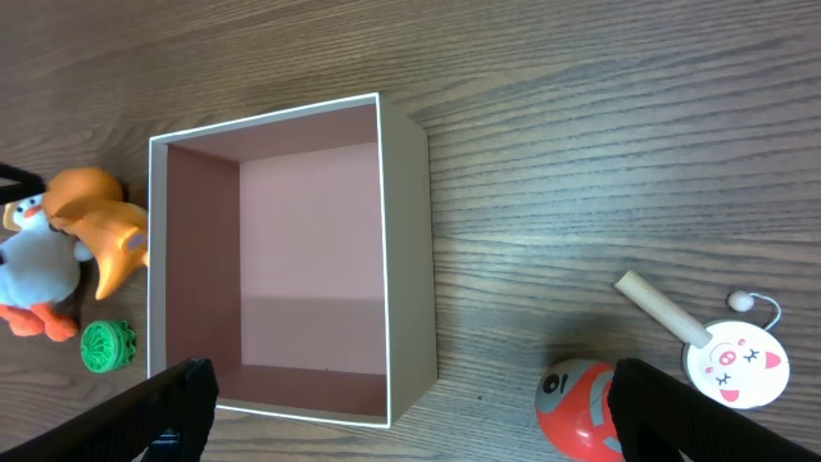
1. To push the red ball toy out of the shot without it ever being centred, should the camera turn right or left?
Left
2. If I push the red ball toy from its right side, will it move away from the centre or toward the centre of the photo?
Toward the centre
